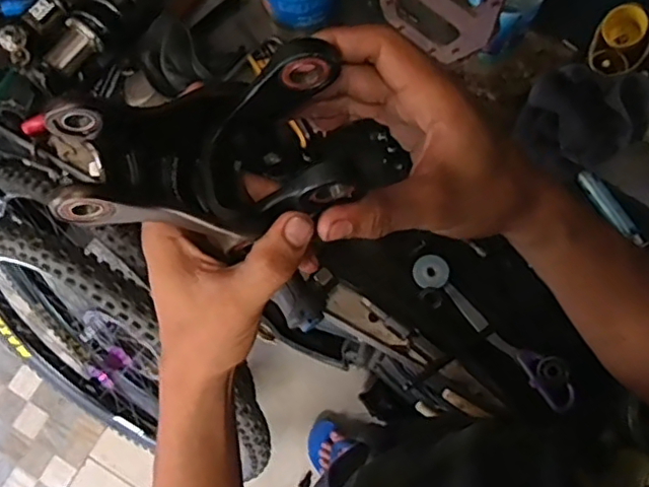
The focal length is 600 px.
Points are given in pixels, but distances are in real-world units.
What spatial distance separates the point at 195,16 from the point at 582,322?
22.17 inches

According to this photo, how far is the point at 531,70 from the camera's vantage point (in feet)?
2.273

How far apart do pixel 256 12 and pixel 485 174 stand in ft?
1.686

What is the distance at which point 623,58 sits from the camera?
0.624 meters

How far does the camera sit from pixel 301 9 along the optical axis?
0.689 meters

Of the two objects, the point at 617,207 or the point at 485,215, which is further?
the point at 617,207

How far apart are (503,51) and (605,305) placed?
40.8cm

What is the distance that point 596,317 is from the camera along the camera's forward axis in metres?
0.391

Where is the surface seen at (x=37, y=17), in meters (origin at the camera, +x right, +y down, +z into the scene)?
(-0.319, -0.251, 0.669)

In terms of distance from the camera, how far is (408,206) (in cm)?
30.3

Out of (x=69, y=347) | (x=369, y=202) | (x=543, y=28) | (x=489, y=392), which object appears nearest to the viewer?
(x=369, y=202)

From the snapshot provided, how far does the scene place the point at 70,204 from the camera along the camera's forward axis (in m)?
0.268

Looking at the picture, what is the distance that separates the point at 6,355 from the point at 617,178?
1434 millimetres

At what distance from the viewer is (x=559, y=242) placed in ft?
1.134

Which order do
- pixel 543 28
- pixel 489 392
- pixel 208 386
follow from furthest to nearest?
pixel 543 28 → pixel 489 392 → pixel 208 386

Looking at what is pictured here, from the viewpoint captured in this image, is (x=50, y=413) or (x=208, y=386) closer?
(x=208, y=386)

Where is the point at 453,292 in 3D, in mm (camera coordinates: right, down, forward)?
(135, 51, 627)

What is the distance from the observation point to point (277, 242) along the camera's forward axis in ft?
0.951

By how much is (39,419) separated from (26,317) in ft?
0.907

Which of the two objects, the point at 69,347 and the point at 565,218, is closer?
the point at 565,218

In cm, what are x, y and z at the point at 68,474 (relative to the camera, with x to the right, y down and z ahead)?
(-60.1, 54.1, 141.2)

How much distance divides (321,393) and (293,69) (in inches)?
48.10

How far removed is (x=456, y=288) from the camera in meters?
0.627
